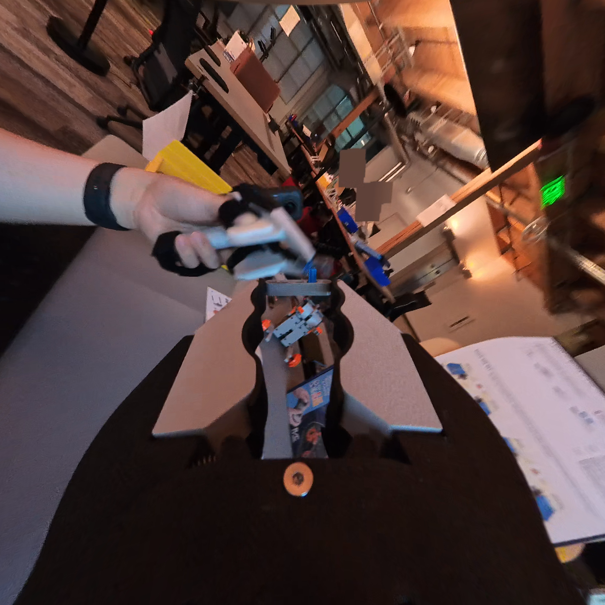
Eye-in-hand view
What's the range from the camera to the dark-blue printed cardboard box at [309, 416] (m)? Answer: 0.480 metres.
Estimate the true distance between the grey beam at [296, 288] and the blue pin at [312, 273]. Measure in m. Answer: 0.015 metres.
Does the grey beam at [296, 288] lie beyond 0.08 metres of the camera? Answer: Yes.
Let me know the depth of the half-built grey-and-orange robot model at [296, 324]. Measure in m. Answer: 0.613 metres.
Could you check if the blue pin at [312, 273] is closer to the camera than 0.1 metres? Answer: No.
